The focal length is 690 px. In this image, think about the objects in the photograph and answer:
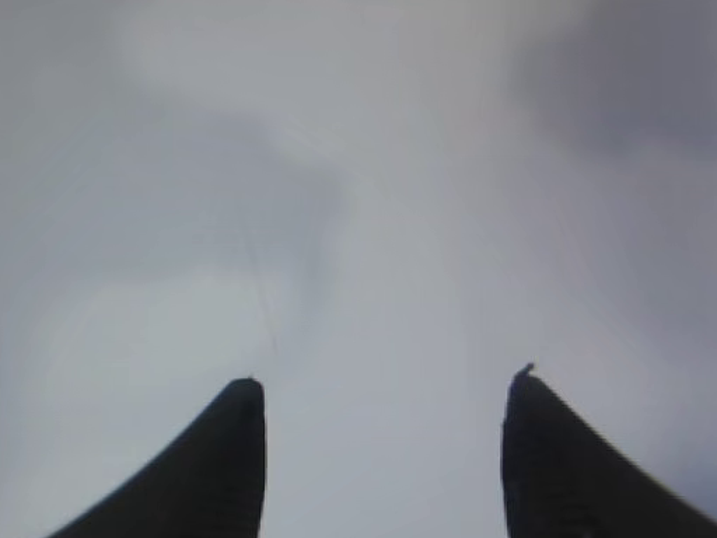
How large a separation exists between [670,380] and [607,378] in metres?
0.03

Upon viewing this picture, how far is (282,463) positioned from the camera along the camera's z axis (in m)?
0.30

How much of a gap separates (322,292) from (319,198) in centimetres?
3.9

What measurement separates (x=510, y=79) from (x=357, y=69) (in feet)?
0.21

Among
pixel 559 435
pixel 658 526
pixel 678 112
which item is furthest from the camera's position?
pixel 678 112

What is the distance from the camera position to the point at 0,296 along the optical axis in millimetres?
295

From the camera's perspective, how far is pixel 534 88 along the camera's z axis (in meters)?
0.28

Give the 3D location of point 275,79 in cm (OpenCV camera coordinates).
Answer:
(-3.5, -7.9, 28.5)

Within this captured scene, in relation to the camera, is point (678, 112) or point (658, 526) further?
point (678, 112)

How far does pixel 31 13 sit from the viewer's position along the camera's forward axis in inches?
11.28

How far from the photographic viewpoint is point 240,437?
10.1 cm

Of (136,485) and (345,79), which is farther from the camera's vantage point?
(345,79)

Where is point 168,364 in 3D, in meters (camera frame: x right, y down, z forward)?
(-0.080, 0.040, 0.294)

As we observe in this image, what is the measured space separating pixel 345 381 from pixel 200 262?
0.258ft

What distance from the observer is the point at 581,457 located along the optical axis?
91 mm

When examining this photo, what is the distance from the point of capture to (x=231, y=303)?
292 millimetres

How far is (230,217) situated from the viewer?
0.949ft

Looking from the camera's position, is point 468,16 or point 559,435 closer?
point 559,435

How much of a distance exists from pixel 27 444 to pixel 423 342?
173mm

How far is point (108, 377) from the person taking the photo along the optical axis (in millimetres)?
296

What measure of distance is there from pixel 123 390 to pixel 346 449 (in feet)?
0.32

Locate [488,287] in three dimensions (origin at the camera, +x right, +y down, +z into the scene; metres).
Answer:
(0.054, 0.008, 0.288)

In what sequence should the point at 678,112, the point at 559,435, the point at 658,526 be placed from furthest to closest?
the point at 678,112
the point at 559,435
the point at 658,526
